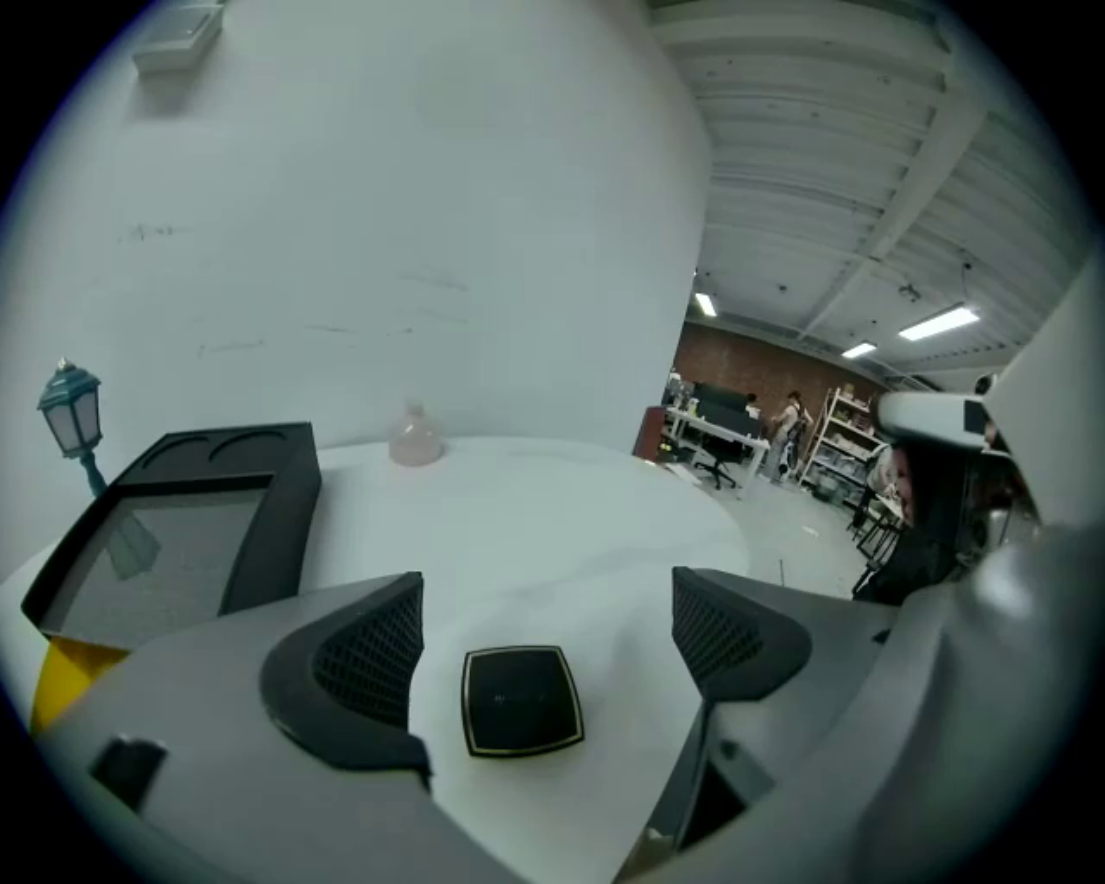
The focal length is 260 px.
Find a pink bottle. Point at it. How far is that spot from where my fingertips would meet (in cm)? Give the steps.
Where the fingertips would meet: pixel (570, 567), depth ≈ 11.0 cm
Pink bottle: pixel (411, 446), depth ≈ 34.5 cm
Ahead = object depth - fingertip depth = 34.5 - 11.0 = 23.5 cm
Right of the fingertips ≈ -20.9 cm
Down from the fingertips ≈ -5.7 cm
Total distance = √(ahead² + right² + down²) = √(23.5² + (-20.9)² + (-5.7)²) = 32.0 cm
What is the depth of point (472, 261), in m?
0.391
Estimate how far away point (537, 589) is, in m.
0.213
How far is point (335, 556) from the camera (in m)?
0.184
